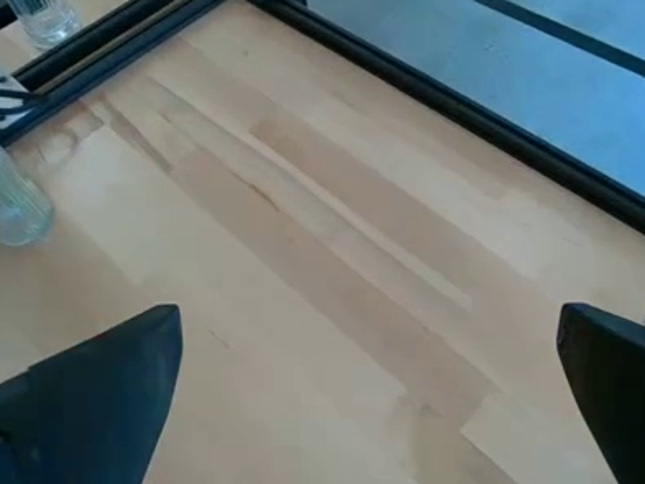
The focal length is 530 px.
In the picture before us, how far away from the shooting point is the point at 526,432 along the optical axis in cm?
38.8

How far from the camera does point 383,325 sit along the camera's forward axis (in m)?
0.440

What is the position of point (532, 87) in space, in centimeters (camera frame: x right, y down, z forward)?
(67.2, -49.3, 169.6)

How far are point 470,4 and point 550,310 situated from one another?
1.802 metres

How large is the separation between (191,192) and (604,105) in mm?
1533

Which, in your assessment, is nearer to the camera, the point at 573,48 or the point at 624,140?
the point at 624,140

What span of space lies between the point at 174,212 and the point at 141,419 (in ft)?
1.482

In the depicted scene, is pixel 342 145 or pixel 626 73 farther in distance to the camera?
pixel 626 73

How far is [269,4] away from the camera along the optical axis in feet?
2.157

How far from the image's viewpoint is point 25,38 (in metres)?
0.678

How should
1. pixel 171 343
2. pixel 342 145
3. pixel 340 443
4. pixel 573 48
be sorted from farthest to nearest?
pixel 573 48
pixel 342 145
pixel 340 443
pixel 171 343

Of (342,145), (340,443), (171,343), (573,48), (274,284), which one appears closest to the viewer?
(171,343)

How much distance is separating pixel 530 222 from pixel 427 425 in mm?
204

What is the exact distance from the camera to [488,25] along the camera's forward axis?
6.119 ft

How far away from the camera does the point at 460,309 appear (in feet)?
1.449

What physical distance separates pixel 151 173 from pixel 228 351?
21.7 centimetres

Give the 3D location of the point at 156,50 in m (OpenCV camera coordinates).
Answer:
(-0.202, -0.234, 0.649)

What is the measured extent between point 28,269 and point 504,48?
171.6cm

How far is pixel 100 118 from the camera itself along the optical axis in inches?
23.52

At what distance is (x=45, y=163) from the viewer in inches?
22.51

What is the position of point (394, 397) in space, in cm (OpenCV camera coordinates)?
(5.5, 11.9, 41.0)

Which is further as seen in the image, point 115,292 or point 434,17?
point 434,17

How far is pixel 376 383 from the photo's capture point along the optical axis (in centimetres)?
41.7
